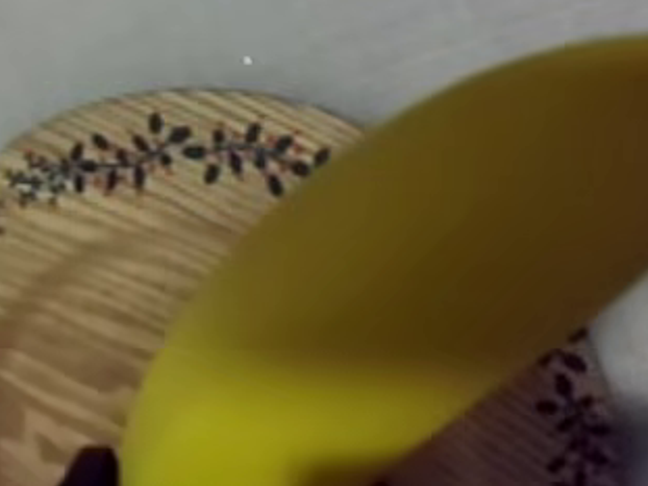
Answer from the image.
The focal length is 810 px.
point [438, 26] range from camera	24.0 centimeters
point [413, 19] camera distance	24.1 centimeters
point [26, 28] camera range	27.0 centimeters
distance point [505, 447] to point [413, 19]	14.0 centimeters
